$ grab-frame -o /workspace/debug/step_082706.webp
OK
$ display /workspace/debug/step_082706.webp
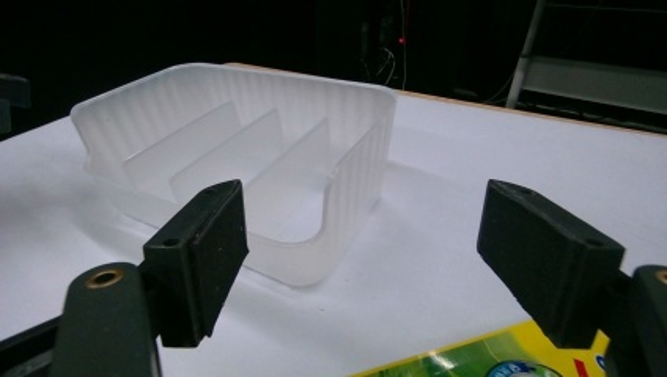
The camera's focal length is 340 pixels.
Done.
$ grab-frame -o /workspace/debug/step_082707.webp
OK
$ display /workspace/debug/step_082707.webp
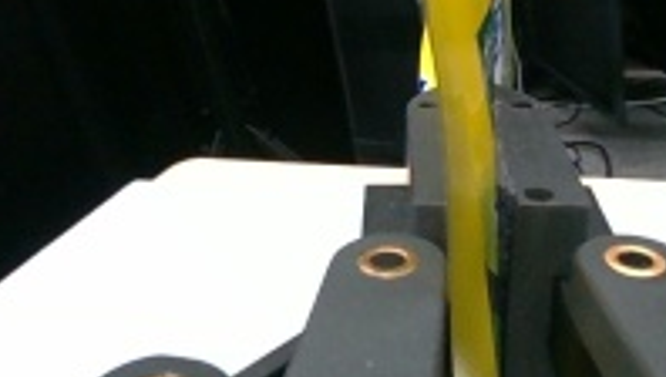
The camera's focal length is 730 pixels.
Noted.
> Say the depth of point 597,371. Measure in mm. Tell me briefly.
Approximately 71 mm.
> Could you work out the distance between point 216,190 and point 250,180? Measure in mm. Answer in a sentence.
They're about 29 mm apart.
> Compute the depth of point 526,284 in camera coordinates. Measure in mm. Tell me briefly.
Around 80 mm.
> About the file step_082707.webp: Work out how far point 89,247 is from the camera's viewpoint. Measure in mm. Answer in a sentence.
I'd estimate 601 mm.
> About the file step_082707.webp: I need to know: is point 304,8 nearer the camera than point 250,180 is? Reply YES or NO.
NO
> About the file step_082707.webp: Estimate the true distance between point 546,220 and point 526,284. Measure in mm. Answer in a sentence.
The distance is about 8 mm.
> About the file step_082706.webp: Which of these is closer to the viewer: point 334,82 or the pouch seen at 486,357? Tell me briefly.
Closer: the pouch seen at 486,357
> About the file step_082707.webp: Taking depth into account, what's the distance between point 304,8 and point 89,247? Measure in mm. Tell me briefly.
~1036 mm
